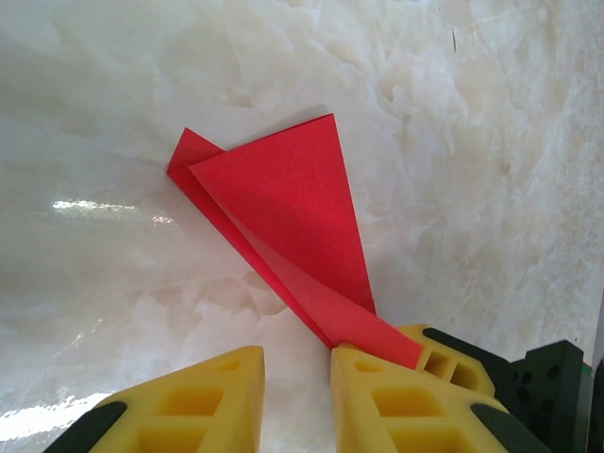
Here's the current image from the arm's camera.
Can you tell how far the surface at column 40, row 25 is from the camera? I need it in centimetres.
9.8 centimetres.
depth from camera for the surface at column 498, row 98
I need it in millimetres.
265 millimetres.
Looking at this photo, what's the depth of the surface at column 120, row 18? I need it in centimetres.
11.0 centimetres.
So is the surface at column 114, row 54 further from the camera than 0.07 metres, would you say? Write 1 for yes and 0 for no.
1
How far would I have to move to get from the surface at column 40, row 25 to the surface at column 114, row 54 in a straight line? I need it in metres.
0.019 metres.
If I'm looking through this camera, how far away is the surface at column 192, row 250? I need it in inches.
5.3 inches.
